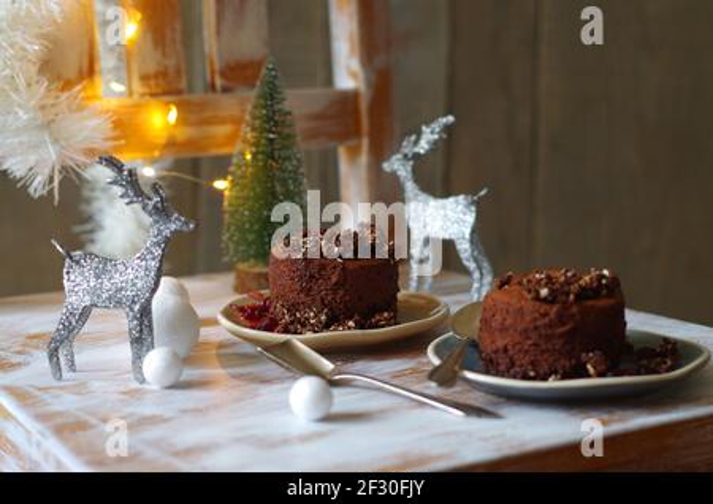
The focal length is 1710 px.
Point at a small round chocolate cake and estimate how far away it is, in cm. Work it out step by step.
Location: (553, 325)
Endpoints: (479, 335), (623, 316)
Apparent size = sqrt((623 - 479)^2 + (335 - 316)^2) = 145 px
Real size: about 7.3 cm
Depth = focal length * real size / apparent size = 1710 * 7.3 / 145 = 86.1 cm
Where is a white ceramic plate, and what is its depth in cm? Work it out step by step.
Location: (406, 325)
Endpoints: (228, 332), (447, 317)
Apparent size = sqrt((447 - 228)^2 + (332 - 317)^2) = 220 px
Real size: about 12.8 cm
Depth = focal length * real size / apparent size = 1710 * 12.8 / 220 = 99.5 cm
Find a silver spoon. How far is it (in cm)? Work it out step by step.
Location: (333, 374)
Endpoints: (257, 349), (498, 416)
Apparent size = sqrt((498 - 257)^2 + (416 - 349)^2) = 250 px
Real size: about 13.5 cm
Depth = focal length * real size / apparent size = 1710 * 13.5 / 250 = 92.3 cm
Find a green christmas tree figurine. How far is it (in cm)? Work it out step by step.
Location: (262, 179)
Endpoints: (243, 290), (273, 62)
Apparent size = sqrt((273 - 243)^2 + (290 - 62)^2) = 230 px
Real size: about 15.5 cm
Depth = focal length * real size / apparent size = 1710 * 15.5 / 230 = 115.2 cm
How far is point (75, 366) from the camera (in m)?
0.94
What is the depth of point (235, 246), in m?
1.16
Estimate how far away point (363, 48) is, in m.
1.26
